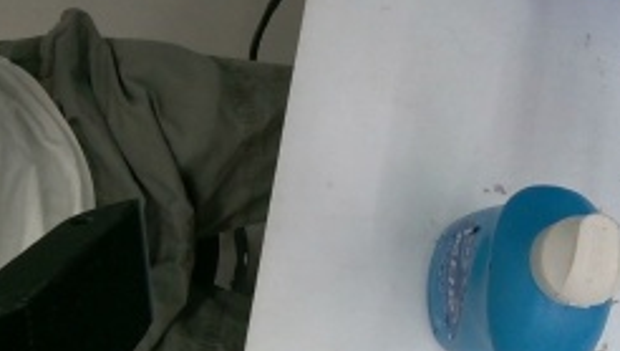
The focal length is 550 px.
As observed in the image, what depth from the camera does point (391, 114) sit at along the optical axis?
409mm

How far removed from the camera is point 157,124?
488mm

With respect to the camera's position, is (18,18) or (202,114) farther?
(18,18)

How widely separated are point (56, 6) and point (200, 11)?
30.1 centimetres

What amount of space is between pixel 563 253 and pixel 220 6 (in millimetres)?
1089

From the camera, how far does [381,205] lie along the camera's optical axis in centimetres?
39.4

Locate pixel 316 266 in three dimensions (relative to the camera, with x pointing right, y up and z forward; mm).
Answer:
(5, -64, 385)

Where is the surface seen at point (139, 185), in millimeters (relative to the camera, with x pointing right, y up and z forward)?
(-154, -9, 510)

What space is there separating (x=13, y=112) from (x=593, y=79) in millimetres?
463

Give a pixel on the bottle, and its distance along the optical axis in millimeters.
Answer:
(522,296), 211 millimeters

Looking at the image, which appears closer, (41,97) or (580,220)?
(580,220)

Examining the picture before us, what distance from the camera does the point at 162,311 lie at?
1.600 ft

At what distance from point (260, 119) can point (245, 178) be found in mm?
56

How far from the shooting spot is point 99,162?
502 millimetres

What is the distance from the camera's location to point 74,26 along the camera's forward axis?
517 mm

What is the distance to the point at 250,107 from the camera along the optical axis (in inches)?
20.27

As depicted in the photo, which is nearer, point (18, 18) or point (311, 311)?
point (311, 311)

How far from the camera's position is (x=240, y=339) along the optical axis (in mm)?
488
